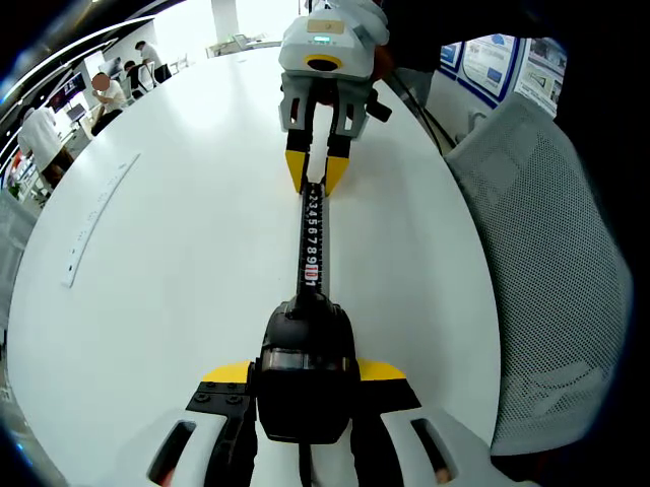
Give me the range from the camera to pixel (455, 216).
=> Approximately 9.0 in.
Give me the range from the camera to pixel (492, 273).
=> Approximately 8.5 in.
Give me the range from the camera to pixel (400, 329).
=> Approximately 6.6 in.
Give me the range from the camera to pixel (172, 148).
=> Approximately 11.7 in.
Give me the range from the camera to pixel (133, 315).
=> Approximately 6.4 in.
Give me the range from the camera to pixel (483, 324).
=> Approximately 6.5 in.
